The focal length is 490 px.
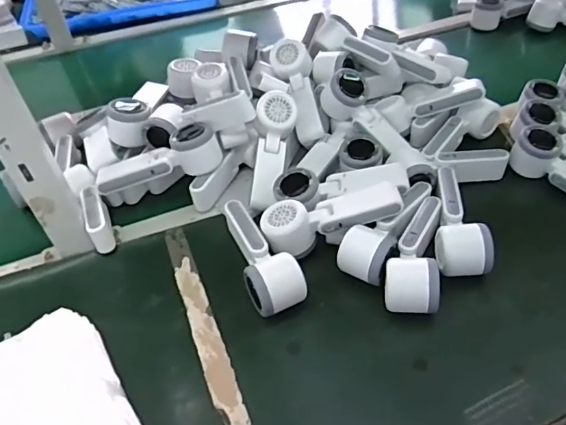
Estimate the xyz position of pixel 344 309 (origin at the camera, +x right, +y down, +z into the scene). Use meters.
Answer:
(0.070, 0.109, 0.551)

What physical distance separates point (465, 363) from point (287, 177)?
11.94 inches

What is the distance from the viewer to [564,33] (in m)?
0.96

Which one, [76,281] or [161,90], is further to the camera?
[161,90]

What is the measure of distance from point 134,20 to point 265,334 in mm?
948

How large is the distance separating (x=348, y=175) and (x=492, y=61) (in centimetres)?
61.4

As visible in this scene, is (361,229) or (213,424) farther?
(361,229)

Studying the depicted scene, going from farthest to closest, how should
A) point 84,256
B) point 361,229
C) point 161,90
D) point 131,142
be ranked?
1. point 161,90
2. point 131,142
3. point 84,256
4. point 361,229

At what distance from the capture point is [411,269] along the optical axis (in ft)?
1.68

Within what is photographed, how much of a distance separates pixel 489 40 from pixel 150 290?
34.12 inches

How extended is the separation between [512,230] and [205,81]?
49.2 cm

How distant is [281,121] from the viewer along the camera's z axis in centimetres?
66.9

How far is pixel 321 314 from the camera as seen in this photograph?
54.6 cm

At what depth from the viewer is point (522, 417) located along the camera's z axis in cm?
43.6

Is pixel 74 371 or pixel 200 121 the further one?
pixel 200 121

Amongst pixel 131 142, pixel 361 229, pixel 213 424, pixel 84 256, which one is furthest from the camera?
pixel 131 142

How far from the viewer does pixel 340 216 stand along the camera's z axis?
1.867 ft

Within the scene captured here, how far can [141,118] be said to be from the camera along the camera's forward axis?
0.71 metres

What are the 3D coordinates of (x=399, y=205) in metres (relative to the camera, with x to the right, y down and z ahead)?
(0.135, -0.008, 0.562)

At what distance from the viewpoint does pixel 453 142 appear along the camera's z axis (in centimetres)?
71.6

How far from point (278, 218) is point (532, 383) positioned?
1.037 ft

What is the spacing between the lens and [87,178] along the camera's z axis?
0.68 metres

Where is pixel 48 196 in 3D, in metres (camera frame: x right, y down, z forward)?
(-0.265, -0.018, 0.578)
